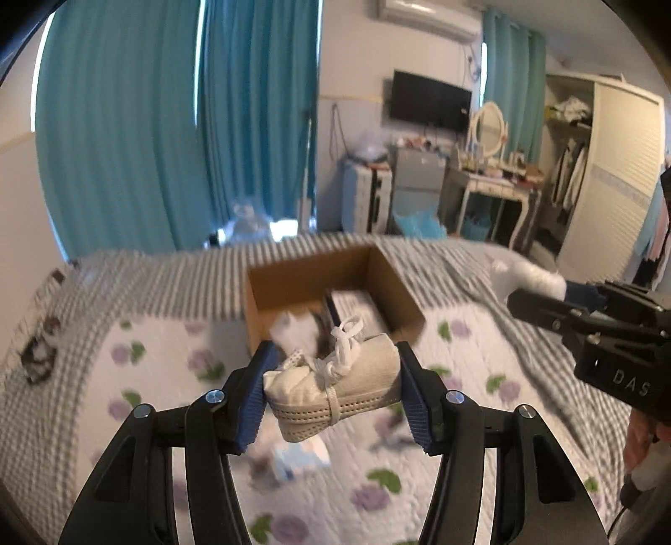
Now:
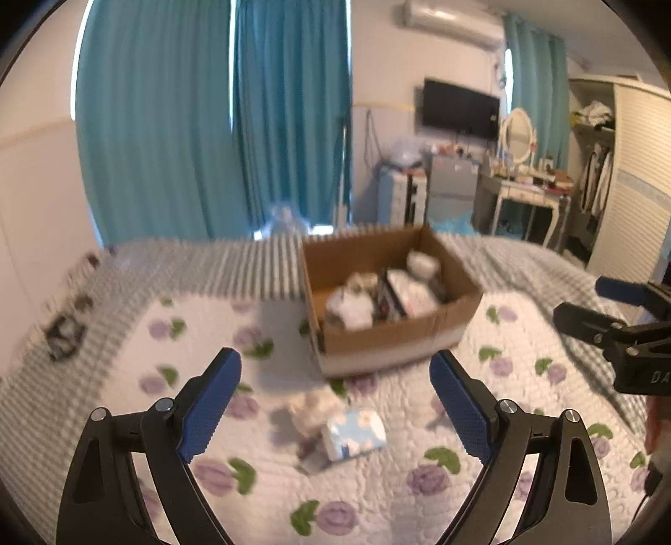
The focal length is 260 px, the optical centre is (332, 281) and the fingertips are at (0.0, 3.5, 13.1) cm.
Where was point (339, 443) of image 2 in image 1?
[284, 467]
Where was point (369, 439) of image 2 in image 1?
[312, 463]
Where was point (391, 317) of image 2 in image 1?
[334, 341]
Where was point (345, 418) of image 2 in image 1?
[288, 445]
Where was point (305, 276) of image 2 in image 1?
[250, 298]
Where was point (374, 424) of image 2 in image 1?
[317, 448]
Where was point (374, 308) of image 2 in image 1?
[318, 331]
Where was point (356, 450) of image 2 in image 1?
[300, 473]
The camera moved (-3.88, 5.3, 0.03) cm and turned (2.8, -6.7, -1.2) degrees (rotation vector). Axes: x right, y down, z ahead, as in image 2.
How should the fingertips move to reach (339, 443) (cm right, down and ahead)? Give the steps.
Same point in image 1: (284, 467)
Lens distortion: too large to triangulate
Estimated depth ≈ 21.9 cm
Right of the camera ≈ 0.7 cm
Down from the camera ≈ 15.8 cm
Offset = (right, down, depth) - fingertips = (0.7, 15.8, 21.9) - (0.0, 3.5, 13.1) = (0.7, 12.3, 8.8) cm
Is that point where the fingertips would close? no
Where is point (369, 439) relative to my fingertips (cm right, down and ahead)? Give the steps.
Same point in image 1: (312, 463)
Lens distortion: too large to triangulate
Estimated depth ≈ 23.3 cm
Right of the camera ≈ 3.8 cm
Down from the camera ≈ 16.6 cm
Offset = (right, down, depth) - fingertips = (3.8, 16.6, 23.3) - (0.0, 3.5, 13.1) = (3.8, 13.1, 10.2) cm
Is that point where the fingertips would close? no
